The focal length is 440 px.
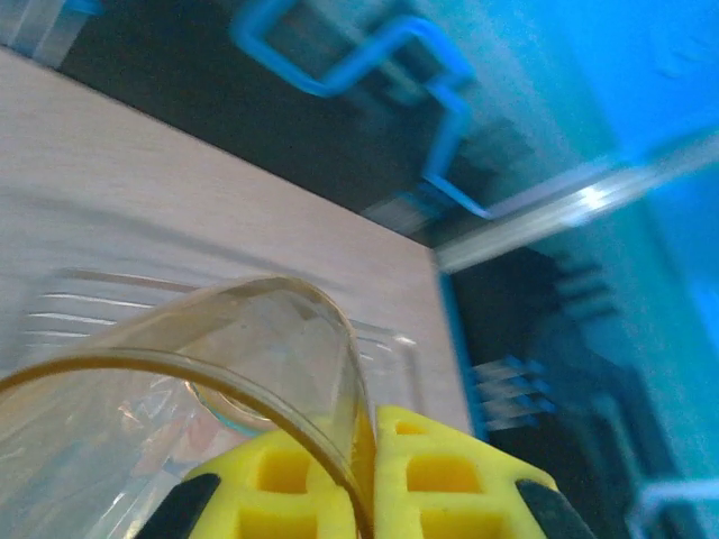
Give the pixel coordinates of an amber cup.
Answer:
(170, 431)

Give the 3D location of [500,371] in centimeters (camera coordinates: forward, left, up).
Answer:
(87.6, -28.3, -20.5)

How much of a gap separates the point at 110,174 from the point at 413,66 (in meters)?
0.346

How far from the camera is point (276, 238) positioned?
0.589 m

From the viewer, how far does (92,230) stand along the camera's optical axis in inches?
15.65

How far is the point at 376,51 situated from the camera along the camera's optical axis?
47.2 cm

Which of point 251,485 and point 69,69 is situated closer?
point 251,485

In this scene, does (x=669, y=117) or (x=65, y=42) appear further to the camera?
(x=669, y=117)

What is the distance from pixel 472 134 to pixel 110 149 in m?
0.461

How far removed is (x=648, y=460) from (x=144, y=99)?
2.905 feet

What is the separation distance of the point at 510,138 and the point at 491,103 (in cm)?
9.4

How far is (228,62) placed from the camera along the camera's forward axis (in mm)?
452

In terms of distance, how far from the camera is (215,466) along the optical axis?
0.216ft

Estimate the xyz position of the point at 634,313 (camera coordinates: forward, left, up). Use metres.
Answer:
(0.752, -0.476, -0.078)

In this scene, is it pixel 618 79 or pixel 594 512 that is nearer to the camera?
pixel 618 79

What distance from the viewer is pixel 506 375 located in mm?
868

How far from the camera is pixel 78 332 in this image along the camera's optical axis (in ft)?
1.172

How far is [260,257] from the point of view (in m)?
0.552
